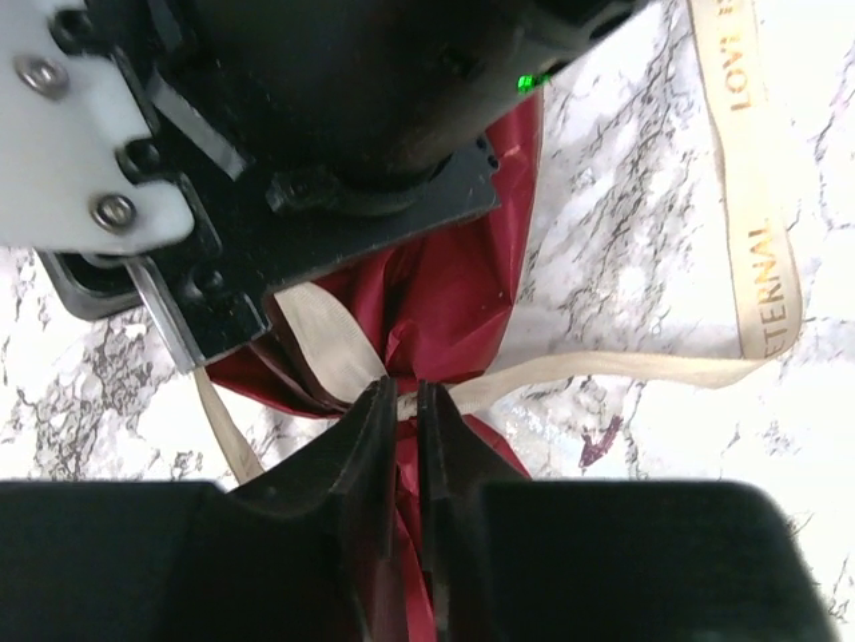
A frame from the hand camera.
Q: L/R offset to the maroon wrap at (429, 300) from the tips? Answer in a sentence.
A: The side offset from the fingertips to the maroon wrap works out to 0.006 meters to the right.
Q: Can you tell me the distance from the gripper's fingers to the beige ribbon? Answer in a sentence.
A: The distance from the fingertips to the beige ribbon is 0.035 meters.
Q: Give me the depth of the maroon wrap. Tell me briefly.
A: The scene depth at the maroon wrap is 0.174 meters.
